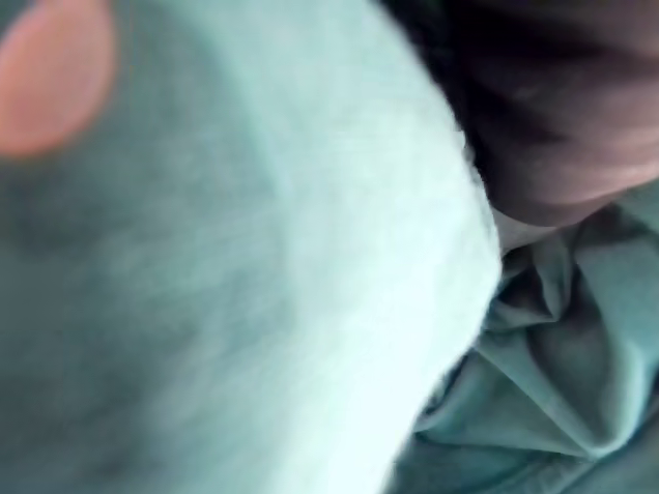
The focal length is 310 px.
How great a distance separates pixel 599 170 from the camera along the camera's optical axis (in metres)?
0.069

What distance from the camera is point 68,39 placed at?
3.3 centimetres

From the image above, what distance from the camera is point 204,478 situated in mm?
33

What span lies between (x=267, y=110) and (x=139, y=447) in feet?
0.120

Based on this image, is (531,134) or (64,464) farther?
(531,134)

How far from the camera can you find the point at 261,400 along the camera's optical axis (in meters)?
0.036

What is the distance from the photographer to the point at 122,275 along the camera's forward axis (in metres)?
0.032

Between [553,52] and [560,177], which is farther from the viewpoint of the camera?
[560,177]

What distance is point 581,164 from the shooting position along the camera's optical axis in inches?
2.72

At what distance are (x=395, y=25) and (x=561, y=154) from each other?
0.048 metres

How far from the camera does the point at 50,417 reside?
0.026 meters

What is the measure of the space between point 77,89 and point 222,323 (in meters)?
0.028

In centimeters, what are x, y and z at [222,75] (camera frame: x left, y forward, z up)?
(1.1, 3.4, 1.8)

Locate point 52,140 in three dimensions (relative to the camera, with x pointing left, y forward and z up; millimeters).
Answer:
(26, 30, 10)

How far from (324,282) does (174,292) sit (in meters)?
0.019

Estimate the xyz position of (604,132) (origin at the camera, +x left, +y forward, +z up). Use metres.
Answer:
(-0.055, 0.061, 0.023)

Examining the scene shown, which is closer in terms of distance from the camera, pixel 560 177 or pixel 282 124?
pixel 282 124

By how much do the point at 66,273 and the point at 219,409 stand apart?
0.76 inches

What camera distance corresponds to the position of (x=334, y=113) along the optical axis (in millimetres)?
45

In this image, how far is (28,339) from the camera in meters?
0.026
